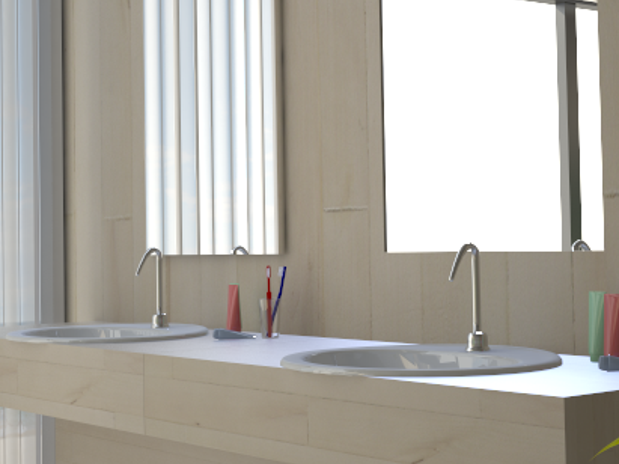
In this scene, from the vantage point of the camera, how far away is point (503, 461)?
207 centimetres

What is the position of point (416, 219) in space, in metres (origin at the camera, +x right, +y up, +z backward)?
(0.24, 0.03, -3.01)

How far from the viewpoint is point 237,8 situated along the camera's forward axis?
352 centimetres

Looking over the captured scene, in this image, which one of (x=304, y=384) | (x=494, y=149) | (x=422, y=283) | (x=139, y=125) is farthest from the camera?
(x=139, y=125)

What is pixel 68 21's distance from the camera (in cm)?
432

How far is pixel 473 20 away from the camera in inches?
113

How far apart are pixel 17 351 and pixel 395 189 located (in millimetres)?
1077

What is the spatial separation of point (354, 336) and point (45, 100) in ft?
5.06

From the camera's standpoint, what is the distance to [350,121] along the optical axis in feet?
10.5

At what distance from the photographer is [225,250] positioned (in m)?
3.58

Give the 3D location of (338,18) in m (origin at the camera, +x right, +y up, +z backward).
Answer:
(0.07, 0.52, -3.22)

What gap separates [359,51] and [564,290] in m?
0.84

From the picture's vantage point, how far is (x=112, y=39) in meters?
4.10

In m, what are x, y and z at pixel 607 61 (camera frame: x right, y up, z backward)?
(0.58, 0.33, -2.56)

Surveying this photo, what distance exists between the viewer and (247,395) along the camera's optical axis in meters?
2.61

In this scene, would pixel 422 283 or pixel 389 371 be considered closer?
pixel 389 371

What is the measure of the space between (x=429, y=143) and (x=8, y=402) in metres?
1.31

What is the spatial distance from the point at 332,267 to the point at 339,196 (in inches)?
6.9

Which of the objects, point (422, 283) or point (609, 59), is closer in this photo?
point (609, 59)

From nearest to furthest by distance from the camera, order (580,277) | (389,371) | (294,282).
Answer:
(389,371)
(580,277)
(294,282)

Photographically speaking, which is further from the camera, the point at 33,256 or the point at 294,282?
the point at 33,256

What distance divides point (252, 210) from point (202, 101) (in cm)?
38

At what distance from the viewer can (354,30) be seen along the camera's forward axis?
3.17 m
